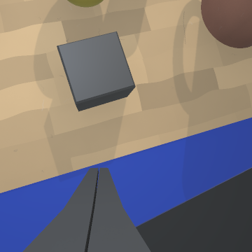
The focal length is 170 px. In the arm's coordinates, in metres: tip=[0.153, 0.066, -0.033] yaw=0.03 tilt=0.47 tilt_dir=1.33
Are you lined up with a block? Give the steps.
Block: pixel (97, 70)
Where the gripper would land: (97, 160)
Error right in the picture ≈ 0.000 m
Error up in the picture ≈ 0.073 m
Picture right, in the arm's axes = (cos(yaw), sin(yaw)) = (cos(0.03), sin(0.03)) = (1.000, 0.030)
Picture up, in the arm's axes = (-sin(yaw), cos(yaw)) = (-0.030, 1.000)
Move = error right × picture right + error up × picture up = 0.000 × (1.000, 0.030) + 0.073 × (-0.030, 1.000) = (-0.002, 0.073) m
Goal = tip + move = (0.153, 0.066) + (-0.002, 0.073) = (0.151, 0.139) m
Length of the move = √((-0.002)² + 0.073²) = 0.073 m
Lined up (within 0.02 m)? 0.073 ≥ 0.02, so no
